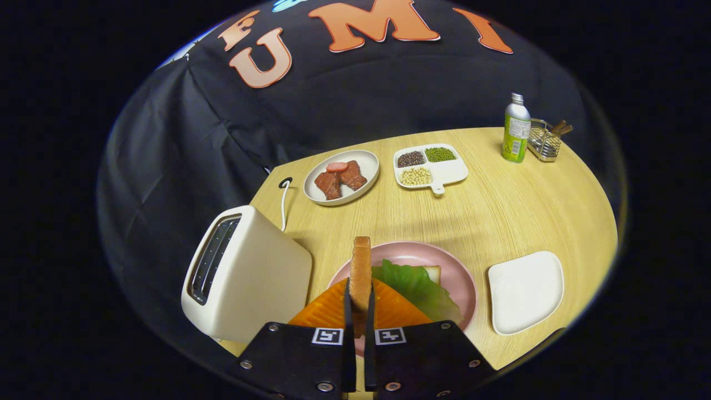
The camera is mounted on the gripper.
I'm wondering how far the base bread @ 433,271 is from the spot at pixel 223,261. Measure in mm. Number only.
258
How far from the spot at pixel 416,117 is the spot at pixel 311,78? Measure in mm. Number only.
422
Report the depth value at the spot at pixel 221,295. Measure in mm. Number only.
118
Camera-wise, the base bread @ 433,271 or the spot at pixel 249,250, which is closer?
spot at pixel 249,250
The spot at pixel 291,85 or the spot at pixel 223,261, which one's closer?
spot at pixel 223,261
